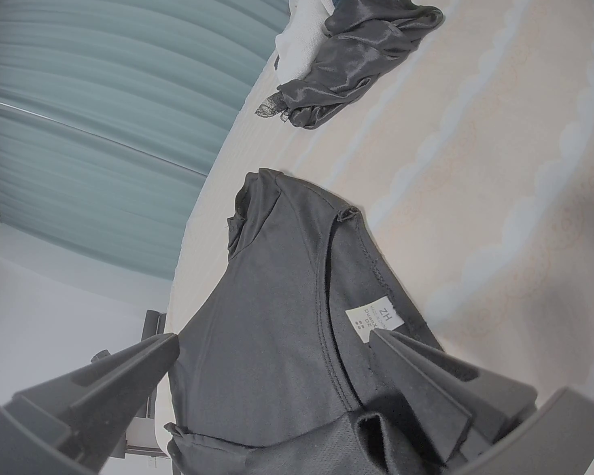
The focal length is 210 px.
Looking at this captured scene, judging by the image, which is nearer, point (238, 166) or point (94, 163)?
point (238, 166)

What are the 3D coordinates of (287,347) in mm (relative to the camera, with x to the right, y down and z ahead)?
(-7, 102, 182)

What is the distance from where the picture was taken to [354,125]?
0.666 feet

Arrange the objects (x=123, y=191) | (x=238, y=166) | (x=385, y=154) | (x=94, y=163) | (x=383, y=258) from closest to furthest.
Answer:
(x=383, y=258), (x=385, y=154), (x=238, y=166), (x=94, y=163), (x=123, y=191)

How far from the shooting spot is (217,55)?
1.01m

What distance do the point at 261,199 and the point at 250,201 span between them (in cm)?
5.3

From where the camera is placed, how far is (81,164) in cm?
114.0

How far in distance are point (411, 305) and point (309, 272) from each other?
0.321 ft

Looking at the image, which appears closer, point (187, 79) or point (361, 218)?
point (361, 218)

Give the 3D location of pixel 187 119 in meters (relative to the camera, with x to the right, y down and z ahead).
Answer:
(-0.764, -0.851, 1.240)

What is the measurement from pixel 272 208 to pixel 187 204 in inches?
68.66

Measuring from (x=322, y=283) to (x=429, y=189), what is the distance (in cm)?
10.7

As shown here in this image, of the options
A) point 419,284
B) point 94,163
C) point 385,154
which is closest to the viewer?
point 419,284

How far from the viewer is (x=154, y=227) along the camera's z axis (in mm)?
1802

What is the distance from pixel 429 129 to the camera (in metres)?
0.13

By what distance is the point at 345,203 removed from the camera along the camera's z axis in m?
0.18

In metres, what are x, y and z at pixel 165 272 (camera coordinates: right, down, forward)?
(-1.636, 0.451, 2.307)

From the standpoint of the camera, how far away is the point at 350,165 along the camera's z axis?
0.19 metres

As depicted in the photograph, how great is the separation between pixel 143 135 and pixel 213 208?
46.87 inches

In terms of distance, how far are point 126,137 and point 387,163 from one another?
1822 millimetres

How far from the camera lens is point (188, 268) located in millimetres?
782

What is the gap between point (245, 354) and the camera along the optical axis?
0.23 meters

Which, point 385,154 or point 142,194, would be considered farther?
point 142,194
